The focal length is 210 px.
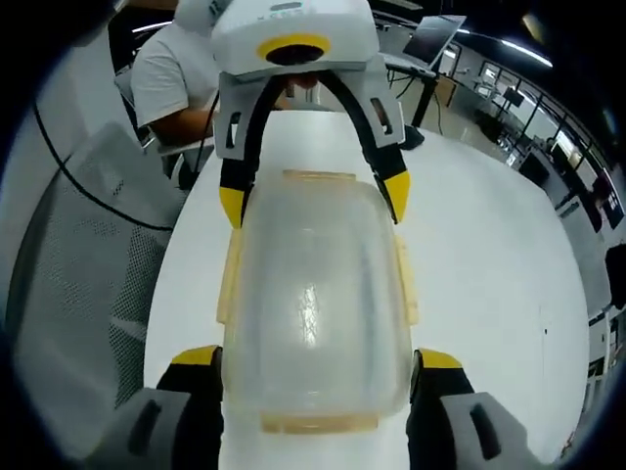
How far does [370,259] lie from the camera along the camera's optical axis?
16.0 centimetres

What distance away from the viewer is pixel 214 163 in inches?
11.02

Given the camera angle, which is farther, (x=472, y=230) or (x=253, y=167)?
(x=472, y=230)

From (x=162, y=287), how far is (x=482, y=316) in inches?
14.78

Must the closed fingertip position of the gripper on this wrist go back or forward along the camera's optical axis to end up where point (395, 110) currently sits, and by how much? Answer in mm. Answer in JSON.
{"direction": "back", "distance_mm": 24}

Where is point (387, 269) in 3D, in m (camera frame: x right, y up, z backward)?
(0.059, -0.016, -0.156)

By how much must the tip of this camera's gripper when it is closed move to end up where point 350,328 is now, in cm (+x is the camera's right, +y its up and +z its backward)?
(1.5, -0.1, -1.0)

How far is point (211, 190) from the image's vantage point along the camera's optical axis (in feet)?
0.819

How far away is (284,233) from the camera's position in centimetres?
16.5

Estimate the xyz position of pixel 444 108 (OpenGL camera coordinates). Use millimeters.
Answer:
(2687, 2914, -2855)

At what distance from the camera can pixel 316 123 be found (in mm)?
355

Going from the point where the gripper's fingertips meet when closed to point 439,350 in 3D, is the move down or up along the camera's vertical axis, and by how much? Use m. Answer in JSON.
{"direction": "down", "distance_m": 0.048}

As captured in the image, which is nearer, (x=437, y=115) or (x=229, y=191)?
(x=229, y=191)

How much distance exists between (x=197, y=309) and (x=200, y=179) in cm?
19.2

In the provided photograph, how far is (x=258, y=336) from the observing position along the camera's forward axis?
13.1 centimetres

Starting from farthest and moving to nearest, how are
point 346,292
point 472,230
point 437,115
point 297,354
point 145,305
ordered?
point 437,115, point 472,230, point 145,305, point 346,292, point 297,354

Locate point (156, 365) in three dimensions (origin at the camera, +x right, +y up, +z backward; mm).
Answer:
(-158, -117, -137)

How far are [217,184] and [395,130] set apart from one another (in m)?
0.237

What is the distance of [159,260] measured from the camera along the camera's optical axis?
20.9 centimetres

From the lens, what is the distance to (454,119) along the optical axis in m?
2.552

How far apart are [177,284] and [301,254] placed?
14.1 centimetres

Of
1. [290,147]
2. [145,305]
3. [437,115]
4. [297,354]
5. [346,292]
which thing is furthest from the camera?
[437,115]

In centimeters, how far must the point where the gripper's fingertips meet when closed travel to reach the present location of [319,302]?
2.7

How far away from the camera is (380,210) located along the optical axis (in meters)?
0.169

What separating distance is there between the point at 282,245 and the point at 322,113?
0.375 m

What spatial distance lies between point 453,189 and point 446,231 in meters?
0.112

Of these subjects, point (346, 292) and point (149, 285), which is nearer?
point (346, 292)
